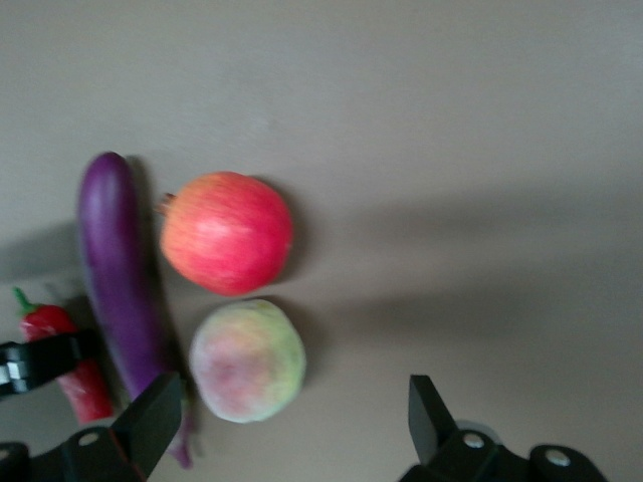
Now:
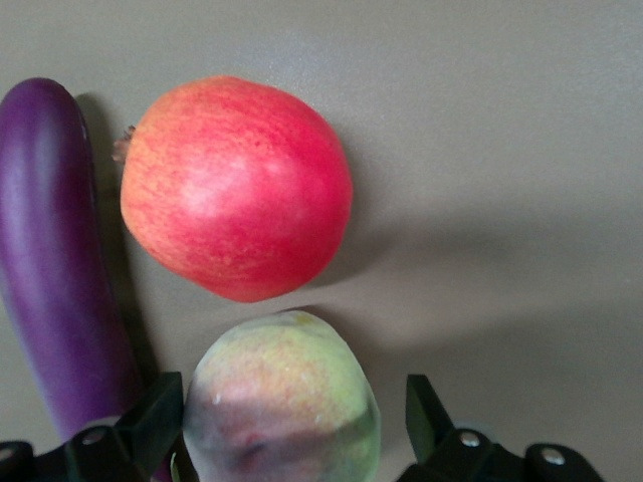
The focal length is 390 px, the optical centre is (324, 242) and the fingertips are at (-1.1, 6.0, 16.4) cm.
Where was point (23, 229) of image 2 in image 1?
[101, 245]
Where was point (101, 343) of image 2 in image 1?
[143, 313]
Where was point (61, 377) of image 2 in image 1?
[120, 331]
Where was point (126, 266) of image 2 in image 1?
[155, 264]
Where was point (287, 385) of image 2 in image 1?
[249, 341]
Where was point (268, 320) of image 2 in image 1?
[242, 305]
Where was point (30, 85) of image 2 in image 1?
[101, 158]
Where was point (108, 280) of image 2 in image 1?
[147, 274]
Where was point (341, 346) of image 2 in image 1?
[281, 322]
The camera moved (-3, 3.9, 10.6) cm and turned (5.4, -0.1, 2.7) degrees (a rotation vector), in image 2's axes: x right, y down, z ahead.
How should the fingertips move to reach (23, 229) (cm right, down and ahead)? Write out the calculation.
Same point in image 1: (101, 245)
Lens distortion: small
Corrected for the turn = (101, 245) rotated by (-5.4, 0.1, -2.7) degrees = (102, 292)
Shift in x = 102 − 23 = 79 px
Pixels from centre = 102 − 324 = -222 px
Depth = (focal length × move right − pixels from centre × move ahead) ÷ shift = (390 × (-3) − (-222) × 10.6) ÷ 79 = (-1170 − (-2353.2)) ÷ 79 = 1183.2 ÷ 79 = 15.0 cm
Right of the camera = (x − centre x) × depth ÷ focal length = (23 − 324) × 15.0 ÷ 390 = -11.6 cm
Down from the camera = (y − centre y) × depth ÷ focal length = (229 − 242) × 15.0 ÷ 390 = -0.5 cm
From the fingertips = (right, down, depth) − fingertips = (-11.6, -0.5, 15.0) − (-1.1, 6.0, 16.4) = (-10.5, -6.5, -1.4) cm
Is that point where the fingertips would close? no
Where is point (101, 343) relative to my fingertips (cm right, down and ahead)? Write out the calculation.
Same point in image 1: (143, 313)
Lens distortion: small
Corrected for the turn = (143, 313) rotated by (-5.4, 0.1, -2.7) degrees = (144, 360)
Shift in x = 144 − 101 = 43 px
Pixels from centre = 144 − 324 = -180 px
Depth = (focal length × move right − pixels from centre × move ahead) ÷ shift = (390 × (-3) − (-180) × 10.6) ÷ 43 = (-1170 − (-1908)) ÷ 43 = 738 ÷ 43 = 17.2 cm
Right of the camera = (x − centre x) × depth ÷ focal length = (101 − 324) × 17.2 ÷ 390 = -9.8 cm
Down from the camera = (y − centre y) × depth ÷ focal length = (343 − 242) × 17.2 ÷ 390 = 4.5 cm
From the fingertips = (right, down, depth) − fingertips = (-9.8, 4.5, 17.2) − (-1.1, 6.0, 16.4) = (-8.7, -1.5, 0.8) cm
Is that point where the fingertips would close? no
